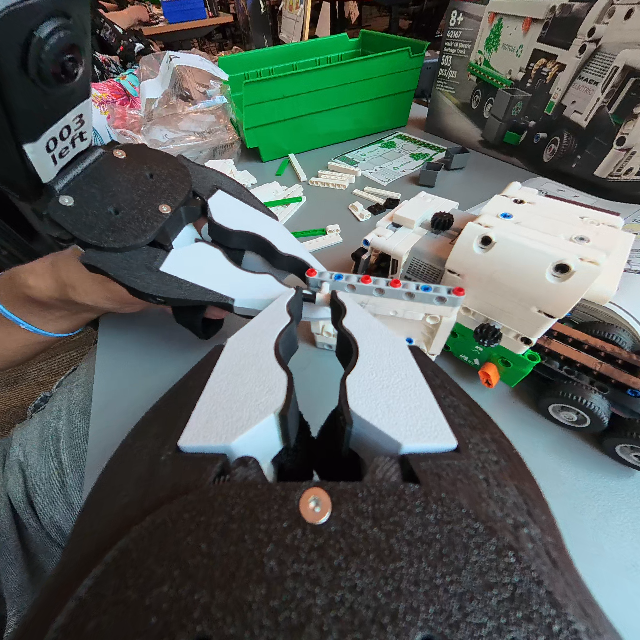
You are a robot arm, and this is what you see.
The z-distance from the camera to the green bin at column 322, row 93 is 0.383m.
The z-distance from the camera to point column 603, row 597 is 0.120m.
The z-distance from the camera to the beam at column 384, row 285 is 0.146m.
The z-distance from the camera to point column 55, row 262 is 0.177m.
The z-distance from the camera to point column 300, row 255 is 0.164m.
